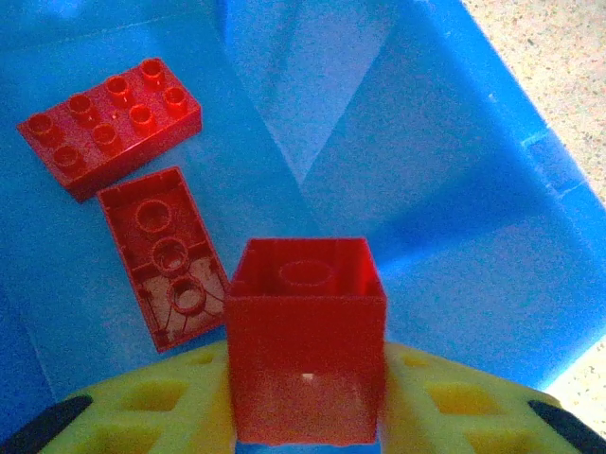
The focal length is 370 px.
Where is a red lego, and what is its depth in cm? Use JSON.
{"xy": [115, 127], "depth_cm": 14.5}
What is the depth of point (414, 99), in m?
0.093
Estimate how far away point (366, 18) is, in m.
0.096
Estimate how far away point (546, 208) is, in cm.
7.4
